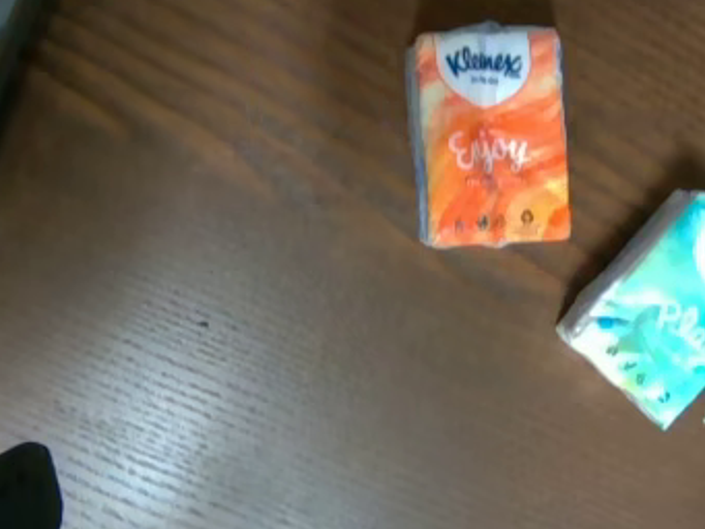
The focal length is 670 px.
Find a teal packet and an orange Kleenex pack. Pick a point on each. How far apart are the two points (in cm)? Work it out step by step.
Teal packet: pixel (693, 286), depth ≈ 23.8 cm
Orange Kleenex pack: pixel (486, 69), depth ≈ 23.0 cm
Difference across the image ≈ 10.6 cm
Depth difference = 23.8 − 23.0 = 0.8 cm
Straight-line distance = √(difference across the image² + depth difference²) = √(10.6² + 0.8²) = 10.6 cm
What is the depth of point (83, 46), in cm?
24.5
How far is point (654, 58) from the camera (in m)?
0.26
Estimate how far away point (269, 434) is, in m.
0.27
